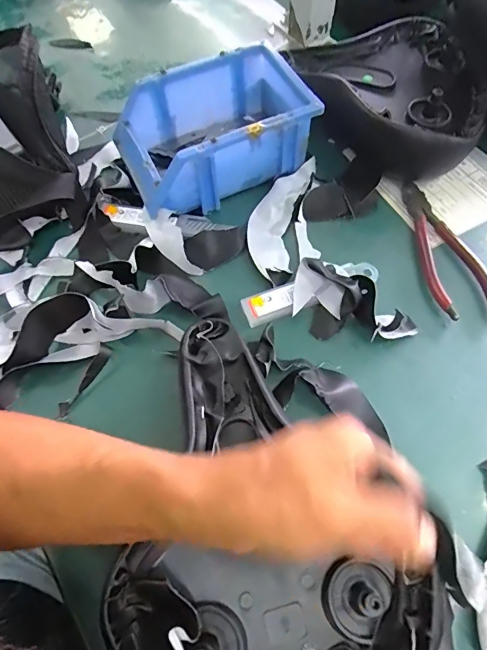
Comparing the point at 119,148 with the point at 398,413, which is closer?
the point at 398,413

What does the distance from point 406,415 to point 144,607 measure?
22.3 cm

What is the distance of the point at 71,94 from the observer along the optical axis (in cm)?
53.6

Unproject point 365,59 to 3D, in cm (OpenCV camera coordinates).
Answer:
(13.1, -28.6, 45.5)

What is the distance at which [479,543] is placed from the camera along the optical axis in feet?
0.927

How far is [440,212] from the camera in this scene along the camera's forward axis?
0.414m

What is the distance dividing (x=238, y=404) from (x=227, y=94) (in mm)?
346

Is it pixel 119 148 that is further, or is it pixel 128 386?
pixel 119 148

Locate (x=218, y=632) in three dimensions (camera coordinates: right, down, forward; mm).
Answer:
(-13, 167, 229)

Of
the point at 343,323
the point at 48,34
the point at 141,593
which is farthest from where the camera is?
the point at 48,34

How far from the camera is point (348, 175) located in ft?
1.425

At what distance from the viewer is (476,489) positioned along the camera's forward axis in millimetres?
302

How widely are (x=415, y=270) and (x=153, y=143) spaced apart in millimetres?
308

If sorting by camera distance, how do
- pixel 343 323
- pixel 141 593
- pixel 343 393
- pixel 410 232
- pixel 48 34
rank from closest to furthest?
pixel 141 593 → pixel 343 393 → pixel 343 323 → pixel 410 232 → pixel 48 34

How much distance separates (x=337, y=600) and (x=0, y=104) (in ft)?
2.143

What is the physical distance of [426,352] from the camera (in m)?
0.353

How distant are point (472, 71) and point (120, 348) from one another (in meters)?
0.448

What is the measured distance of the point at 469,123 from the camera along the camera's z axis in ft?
1.386

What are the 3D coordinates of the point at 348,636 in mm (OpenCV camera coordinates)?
(57, 169, 229)

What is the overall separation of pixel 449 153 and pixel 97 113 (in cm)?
39.9

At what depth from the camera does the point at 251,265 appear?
0.393 m

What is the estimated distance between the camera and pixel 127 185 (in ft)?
1.388

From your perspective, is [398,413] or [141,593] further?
[398,413]
